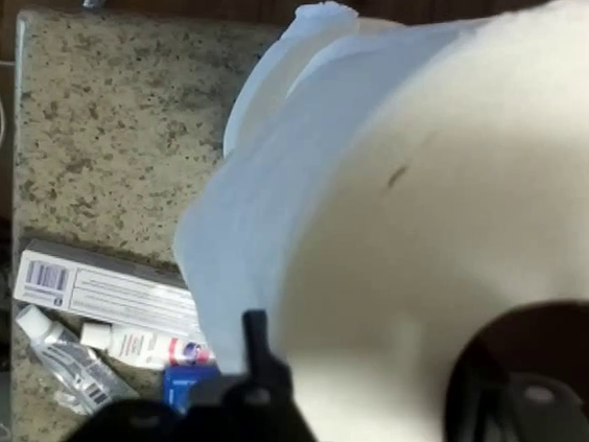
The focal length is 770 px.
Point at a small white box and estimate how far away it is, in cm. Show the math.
Pixel: (80, 282)
Edges: (105, 322), (121, 259)
Span in pixels = √((121 − 105)² + (322 − 259)²) = 65 px
Real span ≈ 4.2 cm
Depth = focal length × real span / span in pixels = 770 × 4.2 / 65 = 49.8 cm
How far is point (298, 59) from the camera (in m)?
0.362
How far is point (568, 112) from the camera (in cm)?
13.5
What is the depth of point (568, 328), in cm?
14.9
